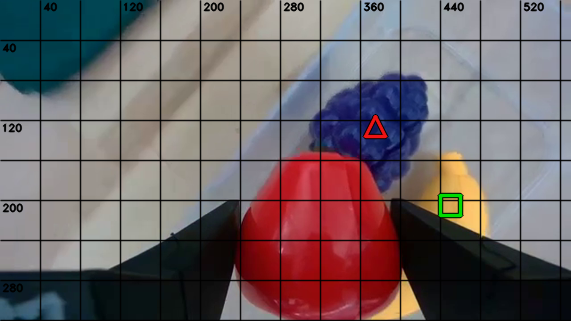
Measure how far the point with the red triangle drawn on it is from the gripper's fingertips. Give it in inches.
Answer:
1.7
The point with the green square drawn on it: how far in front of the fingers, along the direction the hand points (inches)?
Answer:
0.9
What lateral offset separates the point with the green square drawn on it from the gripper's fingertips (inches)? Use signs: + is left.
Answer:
-2.6
